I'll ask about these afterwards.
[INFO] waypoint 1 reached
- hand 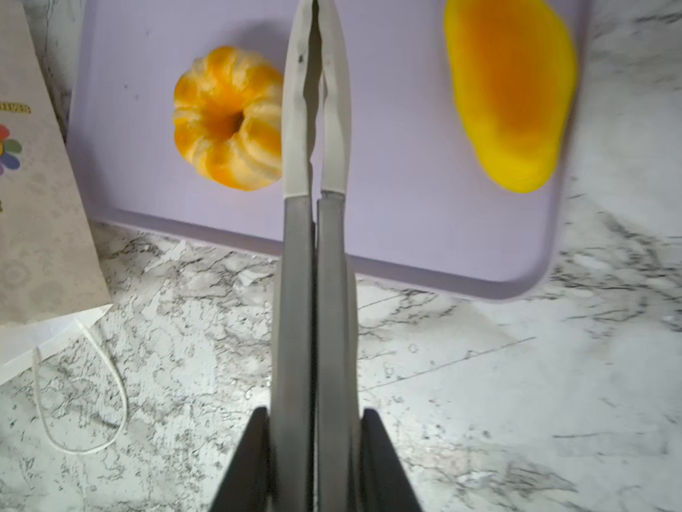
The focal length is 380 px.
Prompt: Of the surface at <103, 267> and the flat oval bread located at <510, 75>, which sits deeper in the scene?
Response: Farther: the surface at <103, 267>

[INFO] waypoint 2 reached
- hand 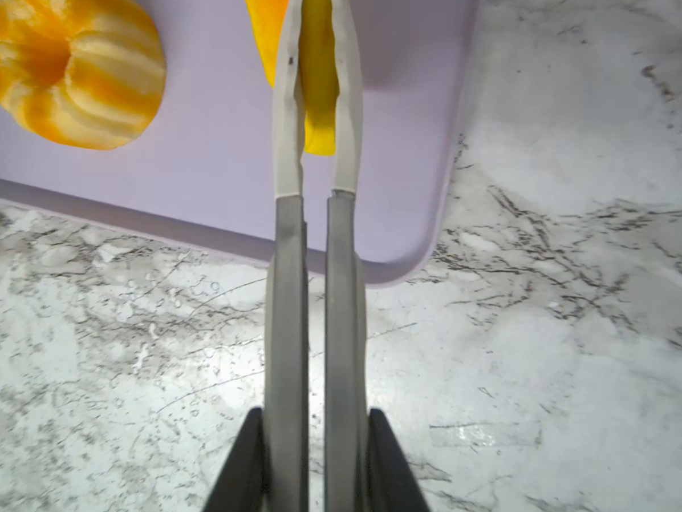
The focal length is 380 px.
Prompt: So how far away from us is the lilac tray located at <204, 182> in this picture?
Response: Depth: 0.225 meters.

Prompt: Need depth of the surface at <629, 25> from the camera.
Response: The surface at <629, 25> sits about 0.180 meters away.

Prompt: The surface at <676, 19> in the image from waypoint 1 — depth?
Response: I'd estimate 0.219 meters.

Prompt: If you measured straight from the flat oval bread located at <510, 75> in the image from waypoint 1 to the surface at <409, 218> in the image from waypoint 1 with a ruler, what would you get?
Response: I'd say 0.100 meters.

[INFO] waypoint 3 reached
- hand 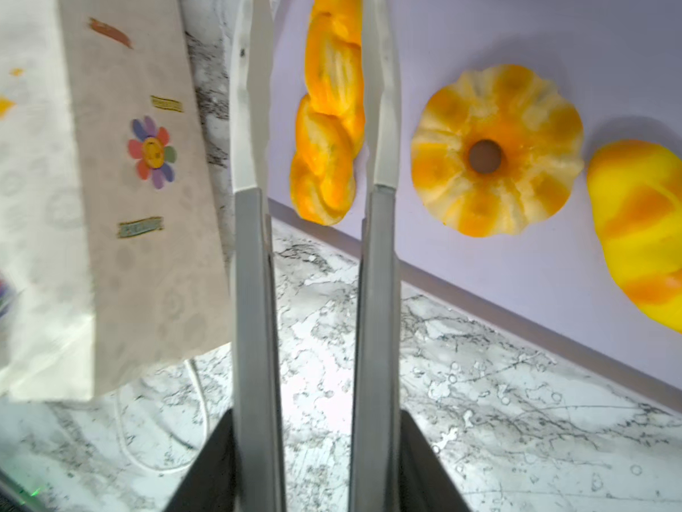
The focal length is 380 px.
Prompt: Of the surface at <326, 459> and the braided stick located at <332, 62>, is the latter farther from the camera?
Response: No

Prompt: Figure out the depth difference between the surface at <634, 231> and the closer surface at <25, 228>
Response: By about 0.035 meters.

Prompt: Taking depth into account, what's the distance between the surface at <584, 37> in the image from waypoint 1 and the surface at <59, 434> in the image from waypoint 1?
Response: It comes to 0.506 meters.

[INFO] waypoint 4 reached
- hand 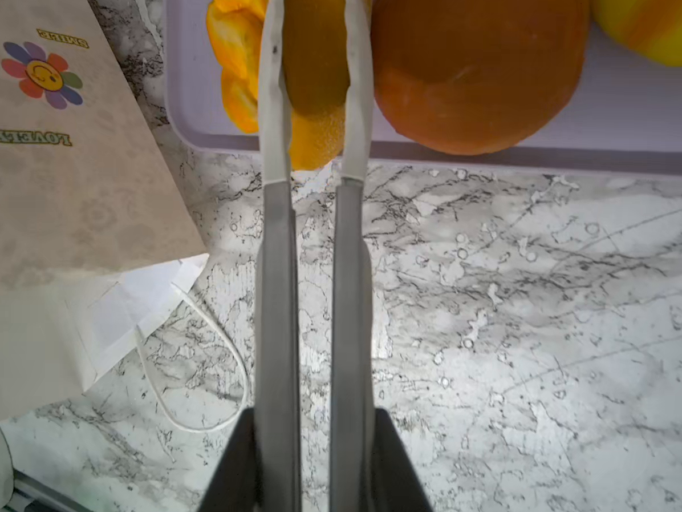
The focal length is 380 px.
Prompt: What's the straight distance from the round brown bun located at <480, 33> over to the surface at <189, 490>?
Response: Around 0.372 meters.

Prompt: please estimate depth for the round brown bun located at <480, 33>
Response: It's about 0.144 meters away.

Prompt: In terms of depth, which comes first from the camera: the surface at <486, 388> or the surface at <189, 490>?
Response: It looks like the surface at <486, 388> is nearer.

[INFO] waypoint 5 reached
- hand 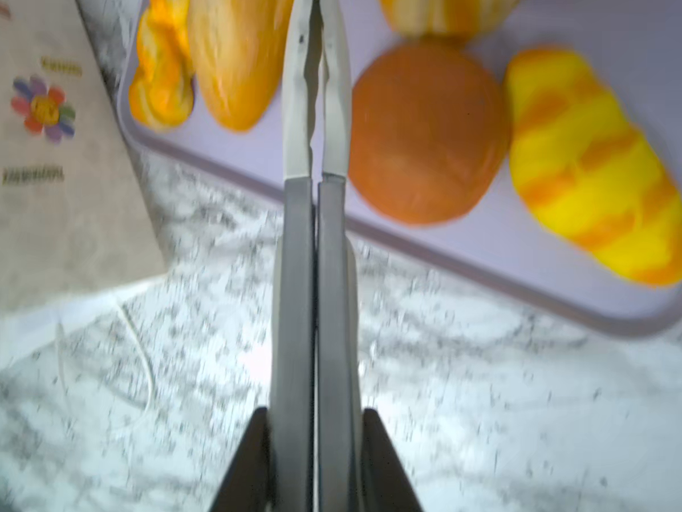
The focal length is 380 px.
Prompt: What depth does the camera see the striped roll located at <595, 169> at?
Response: Somewhere near 0.181 meters.

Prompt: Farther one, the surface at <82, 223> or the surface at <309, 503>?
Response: My answer is the surface at <82, 223>.

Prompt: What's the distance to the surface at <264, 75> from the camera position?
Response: That's 0.223 meters.

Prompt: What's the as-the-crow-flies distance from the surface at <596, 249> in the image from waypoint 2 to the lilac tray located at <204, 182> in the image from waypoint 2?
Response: approx 0.216 meters

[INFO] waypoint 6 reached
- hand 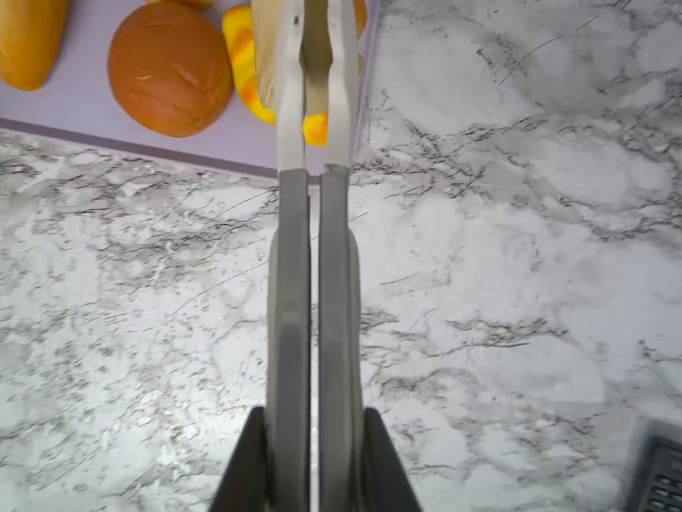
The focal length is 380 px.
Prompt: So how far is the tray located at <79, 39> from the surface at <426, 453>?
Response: Estimated: 0.434 meters.

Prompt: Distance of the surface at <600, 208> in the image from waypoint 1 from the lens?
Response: Approximately 0.237 meters.

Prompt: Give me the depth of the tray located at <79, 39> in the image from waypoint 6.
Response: Its depth is about 0.296 meters.

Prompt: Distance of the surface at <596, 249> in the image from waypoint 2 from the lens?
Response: Its depth is about 0.202 meters.

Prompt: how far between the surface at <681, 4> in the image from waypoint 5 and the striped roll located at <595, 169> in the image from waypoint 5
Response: Around 0.101 meters.

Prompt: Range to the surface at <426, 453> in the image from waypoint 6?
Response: Looks like 0.336 meters.

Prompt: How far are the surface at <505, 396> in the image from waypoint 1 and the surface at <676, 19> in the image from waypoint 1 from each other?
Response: ~0.232 meters

